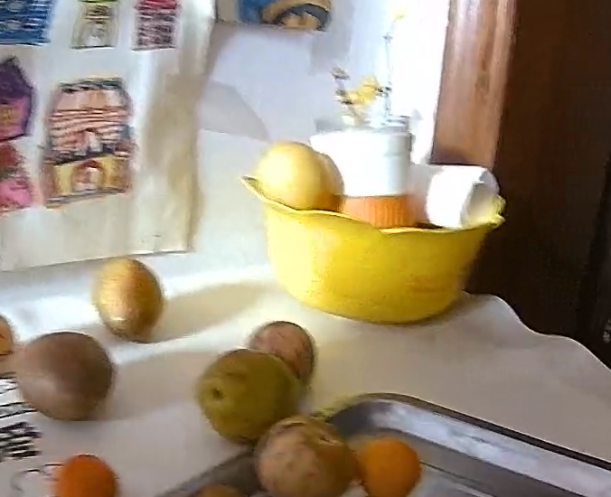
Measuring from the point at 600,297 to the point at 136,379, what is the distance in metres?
0.571

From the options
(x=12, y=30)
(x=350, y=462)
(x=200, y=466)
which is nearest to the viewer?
(x=350, y=462)

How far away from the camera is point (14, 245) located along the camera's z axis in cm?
50.4

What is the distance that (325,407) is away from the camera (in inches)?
15.72

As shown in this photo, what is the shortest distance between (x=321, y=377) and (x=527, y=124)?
1.084 ft

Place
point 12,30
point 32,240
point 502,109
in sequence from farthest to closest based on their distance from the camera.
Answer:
point 502,109 > point 32,240 > point 12,30

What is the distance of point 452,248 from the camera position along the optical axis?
1.647 ft

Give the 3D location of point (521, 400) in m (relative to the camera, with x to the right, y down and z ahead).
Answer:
(0.150, 0.102, 0.444)

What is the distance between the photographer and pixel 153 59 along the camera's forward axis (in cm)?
53.5

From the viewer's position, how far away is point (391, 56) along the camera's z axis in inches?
25.05

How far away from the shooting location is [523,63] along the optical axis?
0.587m

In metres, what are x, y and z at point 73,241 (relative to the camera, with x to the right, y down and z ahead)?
(-0.190, -0.009, 0.536)

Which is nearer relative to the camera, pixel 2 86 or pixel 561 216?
pixel 2 86

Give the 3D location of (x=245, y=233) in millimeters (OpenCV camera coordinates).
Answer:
(-56, -14, 639)

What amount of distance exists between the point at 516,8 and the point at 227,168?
299 mm

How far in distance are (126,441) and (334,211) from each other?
245 millimetres

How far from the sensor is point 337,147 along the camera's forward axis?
519mm

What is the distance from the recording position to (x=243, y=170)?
620 mm

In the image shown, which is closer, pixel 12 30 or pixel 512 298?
pixel 12 30

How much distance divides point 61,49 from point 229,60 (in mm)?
151

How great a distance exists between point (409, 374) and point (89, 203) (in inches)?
11.36

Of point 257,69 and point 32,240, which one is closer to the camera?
point 32,240

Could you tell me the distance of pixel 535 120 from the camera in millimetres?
619
